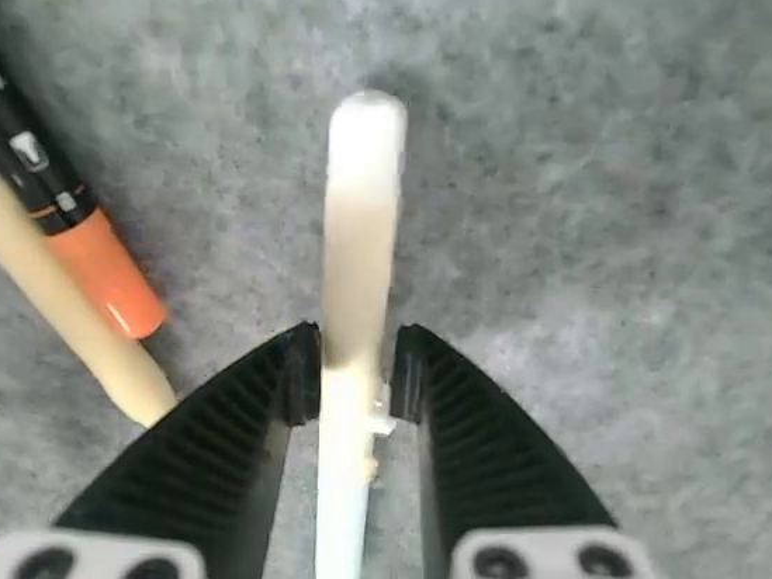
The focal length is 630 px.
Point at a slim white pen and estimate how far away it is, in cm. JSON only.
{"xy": [362, 214], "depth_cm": 10.4}
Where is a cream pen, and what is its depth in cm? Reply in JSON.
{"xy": [13, 257], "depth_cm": 11.3}
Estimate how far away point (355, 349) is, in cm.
11.9
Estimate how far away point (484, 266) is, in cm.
12.4
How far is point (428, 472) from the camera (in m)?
0.095
